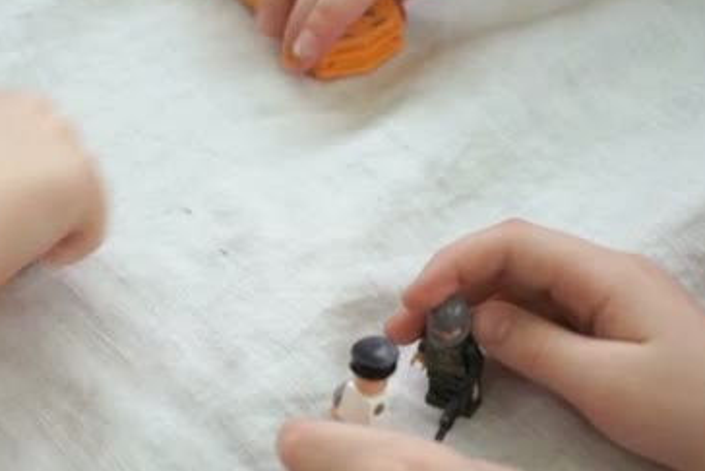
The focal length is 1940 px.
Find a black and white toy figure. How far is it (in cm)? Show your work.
Position in the image: (452, 363)
Edges: (442, 439), (450, 297)
Size in the image = sqrt((450 - 442)^2 + (439 - 297)^2) = 142 px
Real size: about 4.2 cm
Depth = focal length * real size / size in the image = 1940 * 4.2 / 142 = 57.4 cm
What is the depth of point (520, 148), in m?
0.648
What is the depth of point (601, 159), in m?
0.645
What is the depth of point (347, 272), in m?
0.615
